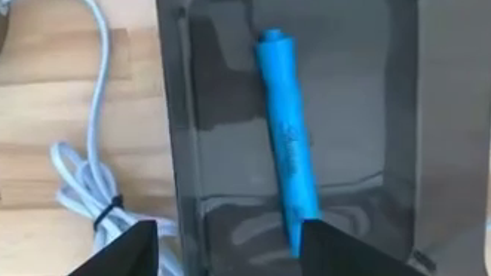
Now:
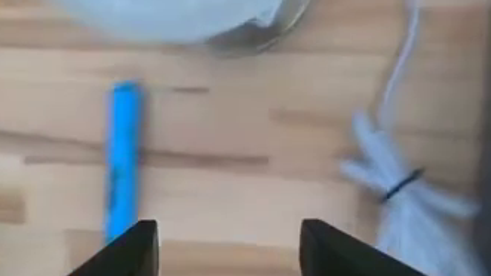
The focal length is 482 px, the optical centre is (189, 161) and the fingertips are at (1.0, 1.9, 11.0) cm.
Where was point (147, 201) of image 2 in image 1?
out of view
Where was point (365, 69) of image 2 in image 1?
[70, 94]
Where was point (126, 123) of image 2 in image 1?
out of view
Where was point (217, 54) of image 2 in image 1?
out of view
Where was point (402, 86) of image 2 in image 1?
[105, 107]
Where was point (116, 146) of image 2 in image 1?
out of view
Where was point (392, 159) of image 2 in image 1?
[98, 184]
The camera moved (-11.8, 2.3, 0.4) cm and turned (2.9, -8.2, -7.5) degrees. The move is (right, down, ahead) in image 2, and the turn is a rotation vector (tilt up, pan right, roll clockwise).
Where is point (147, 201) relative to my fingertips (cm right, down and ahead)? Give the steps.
Match in image 1: out of view, so can't triangulate
Depth ≈ 29.8 cm
Right of the camera = (x - centre x) × depth / focal length = (147 - 189) × 29.8 / 482 = -2.6 cm
Down from the camera = (y - centre y) × depth / focal length = (201 - 161) × 29.8 / 482 = 2.5 cm
Offset = (right, down, depth) - fingertips = (-2.6, 2.5, 29.8) - (1.0, 1.9, 11.0) = (-3.6, 0.6, 18.8) cm
Is that point where the fingertips would close? no
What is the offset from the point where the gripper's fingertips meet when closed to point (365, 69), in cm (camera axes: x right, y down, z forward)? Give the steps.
Match in image 1: (70, 94)
Lens distortion: small
With the camera's turn undone = (70, 94) rotated by (-2.9, 8.2, 7.5) degrees = (149, 110)
Disparity in x = 149 - 365 = -216 px
Pixels from centre = 149 - 189 = -40 px
Depth = (focal length × move right - pixels from centre × move ahead) / disparity = (482 × (-11.8) - (-40) × 0.4) / (-216) = (-5687.6 - (-16)) / (-216) = -5671.6 / (-216) = 26.3 cm
Right of the camera ≈ 9.7 cm
Down from the camera ≈ -5.1 cm
Offset = (right, down, depth) - fingertips = (9.7, -5.1, 26.3) - (1.0, 1.9, 11.0) = (8.7, -7.0, 15.3) cm
Is that point where the fingertips would close? no
